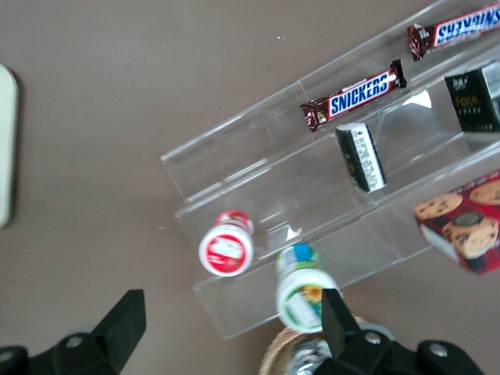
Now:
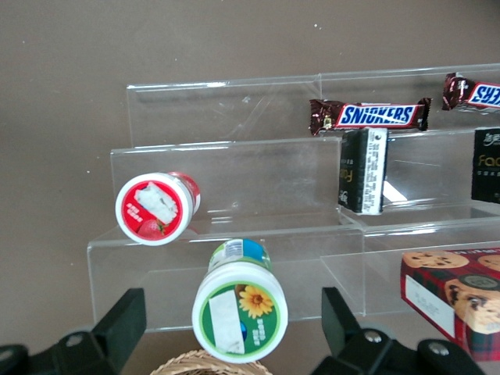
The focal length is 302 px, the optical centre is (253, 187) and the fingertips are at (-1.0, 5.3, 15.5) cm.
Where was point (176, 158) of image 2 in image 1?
[221, 201]
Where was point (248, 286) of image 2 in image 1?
[306, 286]
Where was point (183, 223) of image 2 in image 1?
[249, 253]
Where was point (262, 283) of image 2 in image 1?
[314, 281]
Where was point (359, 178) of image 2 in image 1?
[359, 167]
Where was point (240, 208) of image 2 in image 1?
[283, 214]
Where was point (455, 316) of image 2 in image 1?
[455, 249]
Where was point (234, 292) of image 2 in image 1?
[299, 292]
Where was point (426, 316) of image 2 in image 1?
[441, 252]
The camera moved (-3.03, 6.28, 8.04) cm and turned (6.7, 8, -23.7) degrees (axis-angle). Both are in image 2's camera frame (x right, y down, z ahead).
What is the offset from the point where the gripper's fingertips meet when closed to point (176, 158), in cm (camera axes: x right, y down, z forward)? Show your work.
Match in image 1: (221, 201)
Lens distortion: small
Without the rotation = (221, 201) rotated by (-6.7, -8, 23.7) degrees = (168, 213)
Disparity in y = 213 - 158 = 55 px
Pixels from centre = 213 - 187 = 26 px
Depth = (focal length * move down - pixels from centre * move ahead) / disparity = (302 * 6.28 - 26 * 8.04) / 55 = (1896.56 - 209.04) / 55 = 1687.52 / 55 = 30.7 cm
Right of the camera = (x - centre x) * depth / focal length = (176 - 253) * 30.7 / 302 = -7.8 cm
Down from the camera = (y - centre y) * depth / focal length = (158 - 187) * 30.7 / 302 = -2.9 cm
From the fingertips = (right, down, depth) - fingertips = (-7.8, -2.9, 30.7) - (-1.0, 5.3, 15.5) = (-6.8, -8.2, 15.2) cm
Between the fingers? no
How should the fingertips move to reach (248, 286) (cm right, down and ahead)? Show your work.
Match in image 1: (306, 286)
Lens distortion: small
Without the rotation = (306, 286) rotated by (-6.7, -8, 23.7) degrees = (213, 330)
Disparity in y = 330 - 286 = 44 px
Pixels from centre = 330 - 187 = 143 px
Depth = (focal length * move down - pixels from centre * move ahead) / disparity = (302 * 6.28 - 143 * 8.04) / 44 = (1896.56 - 1149.72) / 44 = 746.84 / 44 = 17.0 cm
Right of the camera = (x - centre x) * depth / focal length = (248 - 253) * 17.0 / 302 = -0.3 cm
Down from the camera = (y - centre y) * depth / focal length = (286 - 187) * 17.0 / 302 = 5.6 cm
From the fingertips = (right, down, depth) - fingertips = (-0.3, 5.6, 17.0) - (-1.0, 5.3, 15.5) = (0.7, 0.3, 1.5) cm
Between the fingers? maybe
